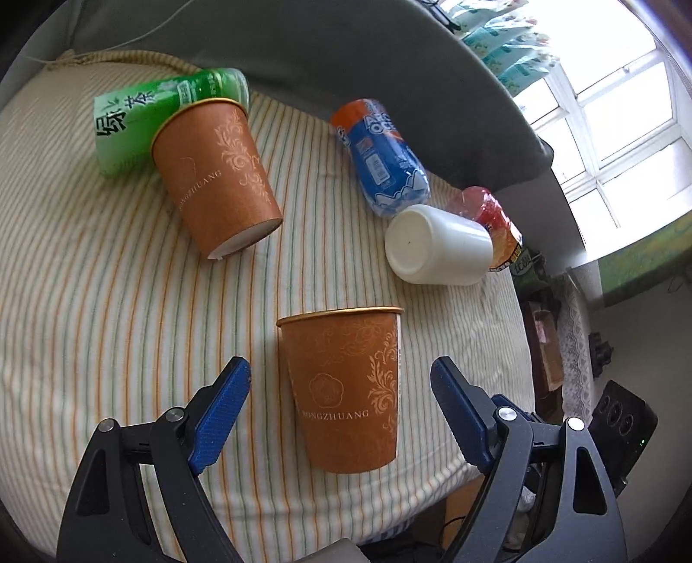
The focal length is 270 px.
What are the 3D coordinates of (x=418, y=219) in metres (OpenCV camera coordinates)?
(0.065, -0.058, 0.213)

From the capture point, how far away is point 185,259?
5.87 inches

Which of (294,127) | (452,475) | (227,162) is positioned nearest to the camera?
(227,162)

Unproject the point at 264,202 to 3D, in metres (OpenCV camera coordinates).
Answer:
(-0.042, -0.046, 0.135)

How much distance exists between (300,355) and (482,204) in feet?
0.90

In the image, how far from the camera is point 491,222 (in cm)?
27.6

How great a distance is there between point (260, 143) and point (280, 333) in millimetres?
175

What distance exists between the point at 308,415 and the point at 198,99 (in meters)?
0.21

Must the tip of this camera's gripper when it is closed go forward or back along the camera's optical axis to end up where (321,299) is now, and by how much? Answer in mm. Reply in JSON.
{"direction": "forward", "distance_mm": 66}

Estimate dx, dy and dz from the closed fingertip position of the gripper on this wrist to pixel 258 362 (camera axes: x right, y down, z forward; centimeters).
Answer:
(-5.0, 1.1, 2.3)

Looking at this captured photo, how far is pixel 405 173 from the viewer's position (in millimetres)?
220

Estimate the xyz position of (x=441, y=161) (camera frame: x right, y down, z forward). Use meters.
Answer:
(0.179, -0.225, 0.415)

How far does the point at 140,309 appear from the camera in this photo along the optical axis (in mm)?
123

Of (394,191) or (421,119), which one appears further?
(421,119)

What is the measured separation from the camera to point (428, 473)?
19.1 centimetres

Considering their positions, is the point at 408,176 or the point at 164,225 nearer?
the point at 164,225

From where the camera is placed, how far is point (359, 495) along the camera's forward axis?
151 millimetres

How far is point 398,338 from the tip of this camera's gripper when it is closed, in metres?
0.03

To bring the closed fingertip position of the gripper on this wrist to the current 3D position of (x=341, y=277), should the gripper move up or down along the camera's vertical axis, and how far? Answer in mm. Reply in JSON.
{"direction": "up", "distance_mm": 43}

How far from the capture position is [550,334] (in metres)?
0.71

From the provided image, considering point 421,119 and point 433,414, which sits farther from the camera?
point 421,119

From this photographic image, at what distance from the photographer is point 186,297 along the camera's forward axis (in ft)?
0.47

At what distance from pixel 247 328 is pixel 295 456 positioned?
0.287 ft

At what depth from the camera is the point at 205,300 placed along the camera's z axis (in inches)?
5.83

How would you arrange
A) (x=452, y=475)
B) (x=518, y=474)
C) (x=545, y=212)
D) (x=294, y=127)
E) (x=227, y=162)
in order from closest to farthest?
(x=518, y=474)
(x=227, y=162)
(x=452, y=475)
(x=294, y=127)
(x=545, y=212)

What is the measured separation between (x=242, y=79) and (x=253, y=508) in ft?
0.95

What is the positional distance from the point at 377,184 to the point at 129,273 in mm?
211
